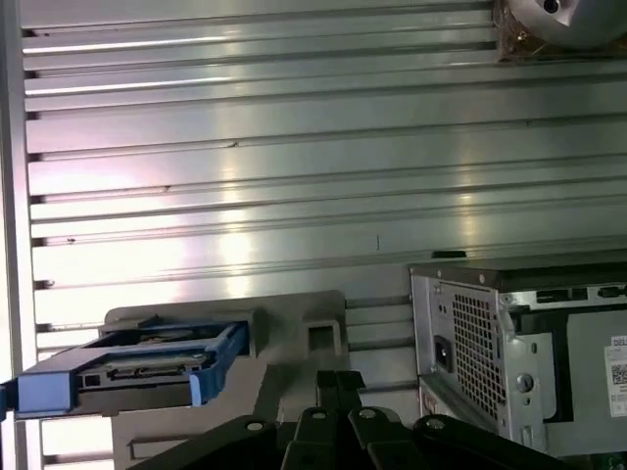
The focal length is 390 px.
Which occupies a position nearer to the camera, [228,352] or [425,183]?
[228,352]

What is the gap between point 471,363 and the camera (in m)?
0.263

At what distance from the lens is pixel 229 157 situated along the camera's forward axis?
36.8 cm

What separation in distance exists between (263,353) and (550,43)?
1.301 ft

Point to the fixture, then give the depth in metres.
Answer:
(305,334), 0.316 metres

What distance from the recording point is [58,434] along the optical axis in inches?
13.92

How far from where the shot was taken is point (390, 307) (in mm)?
364

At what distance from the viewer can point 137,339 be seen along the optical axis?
29.8 centimetres

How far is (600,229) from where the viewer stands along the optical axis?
37.2 centimetres

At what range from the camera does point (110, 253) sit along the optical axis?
1.188 feet

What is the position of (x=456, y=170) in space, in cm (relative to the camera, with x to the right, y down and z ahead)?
(13.9, -6.6, 37.2)

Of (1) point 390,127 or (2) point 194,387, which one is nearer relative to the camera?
(2) point 194,387

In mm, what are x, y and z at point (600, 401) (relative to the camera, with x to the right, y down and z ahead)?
(154, 87, 205)

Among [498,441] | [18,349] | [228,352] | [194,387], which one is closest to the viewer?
[498,441]

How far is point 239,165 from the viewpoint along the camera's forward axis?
0.367m

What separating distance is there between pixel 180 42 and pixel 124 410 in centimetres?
32.8

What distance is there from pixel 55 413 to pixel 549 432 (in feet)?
0.844
